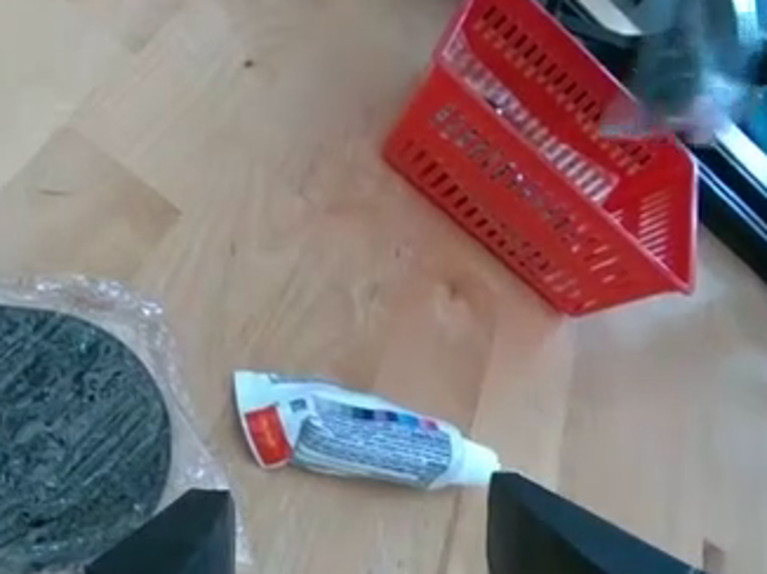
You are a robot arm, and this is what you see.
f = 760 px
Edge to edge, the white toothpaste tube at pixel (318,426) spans 27 mm.
